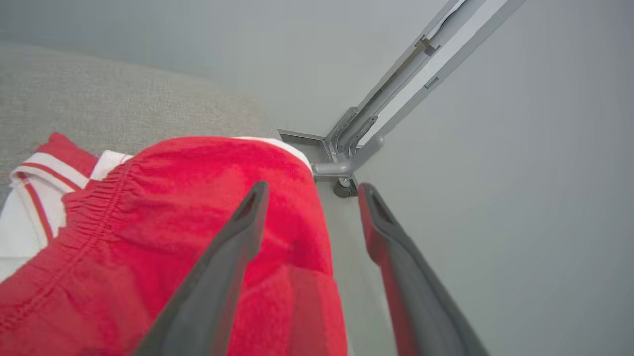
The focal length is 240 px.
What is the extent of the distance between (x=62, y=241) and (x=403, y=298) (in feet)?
0.608

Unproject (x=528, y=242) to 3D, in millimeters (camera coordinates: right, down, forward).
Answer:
(374, 117, 414)

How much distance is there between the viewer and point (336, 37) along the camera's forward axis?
1.832 ft

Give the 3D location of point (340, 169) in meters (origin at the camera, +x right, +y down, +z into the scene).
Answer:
(0.078, -0.019, 0.770)

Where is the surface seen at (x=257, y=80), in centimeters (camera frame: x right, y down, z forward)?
(-14.3, -23.4, 59.4)

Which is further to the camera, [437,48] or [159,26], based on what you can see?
[437,48]

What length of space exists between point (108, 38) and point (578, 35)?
82.1 centimetres

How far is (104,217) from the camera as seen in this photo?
15.2cm

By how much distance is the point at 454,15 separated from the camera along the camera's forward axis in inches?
22.33

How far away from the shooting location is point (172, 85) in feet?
0.916

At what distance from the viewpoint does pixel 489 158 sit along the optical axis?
480 mm

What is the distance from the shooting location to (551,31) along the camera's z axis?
40.7 centimetres

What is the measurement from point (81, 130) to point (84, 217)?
0.290 ft

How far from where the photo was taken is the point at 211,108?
28.9 centimetres

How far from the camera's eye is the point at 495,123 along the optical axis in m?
0.473

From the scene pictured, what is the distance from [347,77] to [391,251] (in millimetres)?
664

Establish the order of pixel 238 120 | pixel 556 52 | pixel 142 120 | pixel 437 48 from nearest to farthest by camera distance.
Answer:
pixel 142 120 → pixel 238 120 → pixel 556 52 → pixel 437 48

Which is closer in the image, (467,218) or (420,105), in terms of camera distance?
(467,218)

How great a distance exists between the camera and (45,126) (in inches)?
6.96

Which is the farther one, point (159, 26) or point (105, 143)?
point (159, 26)

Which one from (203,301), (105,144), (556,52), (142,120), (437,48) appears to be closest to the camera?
(203,301)

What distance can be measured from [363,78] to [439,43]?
8.13 inches

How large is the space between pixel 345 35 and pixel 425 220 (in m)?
0.472
